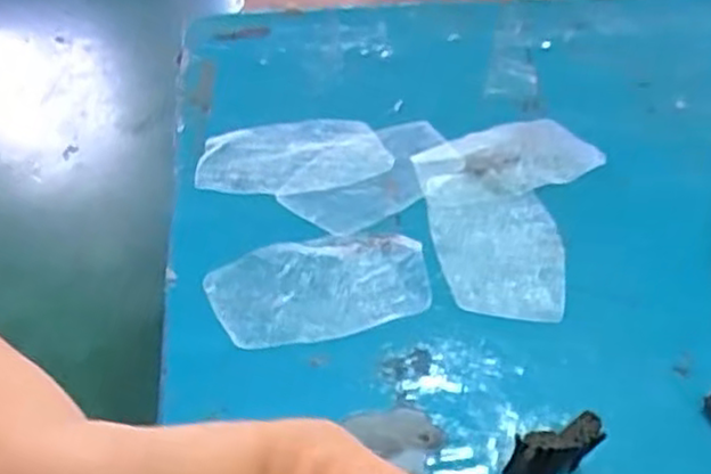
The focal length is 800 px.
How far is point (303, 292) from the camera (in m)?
0.336
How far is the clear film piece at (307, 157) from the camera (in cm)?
40.2
